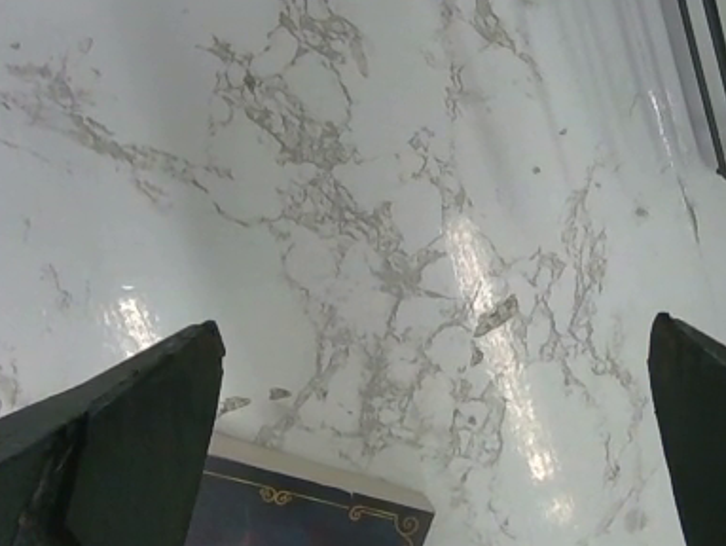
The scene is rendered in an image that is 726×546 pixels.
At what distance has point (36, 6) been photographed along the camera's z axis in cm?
30.2

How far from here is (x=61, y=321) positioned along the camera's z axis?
317 millimetres

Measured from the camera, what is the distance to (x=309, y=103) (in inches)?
12.75

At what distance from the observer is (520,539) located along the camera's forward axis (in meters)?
0.365

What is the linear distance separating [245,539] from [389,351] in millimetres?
99

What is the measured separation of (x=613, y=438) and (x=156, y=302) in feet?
0.752

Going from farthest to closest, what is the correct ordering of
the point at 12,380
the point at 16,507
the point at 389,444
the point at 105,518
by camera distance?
1. the point at 389,444
2. the point at 12,380
3. the point at 105,518
4. the point at 16,507

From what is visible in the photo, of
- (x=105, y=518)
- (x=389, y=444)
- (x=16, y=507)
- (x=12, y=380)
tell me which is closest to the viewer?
(x=16, y=507)

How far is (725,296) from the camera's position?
37.1 centimetres

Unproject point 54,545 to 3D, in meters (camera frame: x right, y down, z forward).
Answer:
(-0.035, 0.031, 0.090)

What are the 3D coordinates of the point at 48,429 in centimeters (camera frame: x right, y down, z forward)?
(-3.8, 1.9, 9.5)

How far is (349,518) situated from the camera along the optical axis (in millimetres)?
326

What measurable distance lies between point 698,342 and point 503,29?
0.247 metres

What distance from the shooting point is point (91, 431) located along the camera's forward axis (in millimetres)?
98

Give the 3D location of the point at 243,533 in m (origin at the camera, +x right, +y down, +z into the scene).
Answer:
(-0.049, 0.108, 0.317)

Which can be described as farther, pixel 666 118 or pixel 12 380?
pixel 666 118

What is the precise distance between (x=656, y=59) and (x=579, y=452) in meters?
0.199

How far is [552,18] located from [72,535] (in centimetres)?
31.3

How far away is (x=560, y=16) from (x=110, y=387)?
0.969 ft

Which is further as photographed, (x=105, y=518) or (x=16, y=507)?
(x=105, y=518)

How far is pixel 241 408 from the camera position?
13.15 inches

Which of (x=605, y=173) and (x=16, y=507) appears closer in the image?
(x=16, y=507)

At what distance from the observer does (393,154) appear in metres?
0.333
